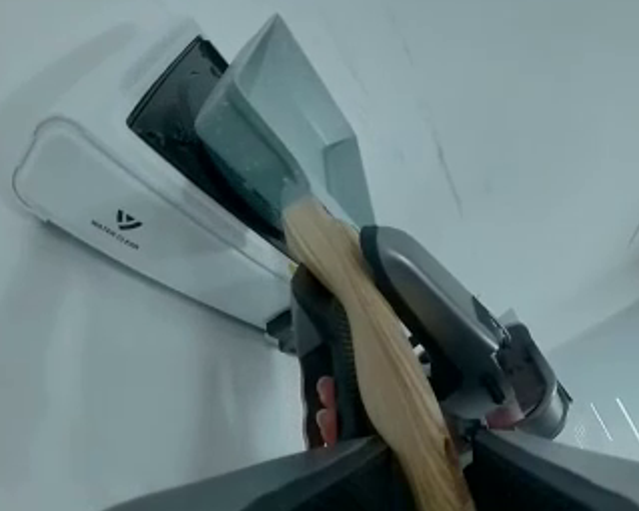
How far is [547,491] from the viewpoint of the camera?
0.04m

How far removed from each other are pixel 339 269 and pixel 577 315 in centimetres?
246.1

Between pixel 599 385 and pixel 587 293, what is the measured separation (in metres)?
0.73

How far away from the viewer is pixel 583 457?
0.04 m

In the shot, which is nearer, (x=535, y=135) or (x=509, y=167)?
(x=535, y=135)

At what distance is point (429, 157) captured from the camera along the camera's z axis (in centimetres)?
72.1

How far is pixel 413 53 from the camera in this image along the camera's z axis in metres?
0.53

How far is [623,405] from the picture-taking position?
1.19 meters

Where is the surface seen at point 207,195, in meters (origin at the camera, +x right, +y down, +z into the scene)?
(-0.070, -0.037, 0.195)

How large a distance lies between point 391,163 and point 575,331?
2.05 metres

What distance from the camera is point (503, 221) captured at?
0.94 metres

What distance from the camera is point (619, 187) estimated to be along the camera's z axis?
0.87 m

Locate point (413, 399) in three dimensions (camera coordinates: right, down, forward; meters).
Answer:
(0.028, 0.046, 0.085)

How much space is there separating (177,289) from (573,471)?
239mm

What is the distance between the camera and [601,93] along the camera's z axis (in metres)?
0.57

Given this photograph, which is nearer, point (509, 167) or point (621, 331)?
point (509, 167)

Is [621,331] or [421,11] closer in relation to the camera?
[421,11]
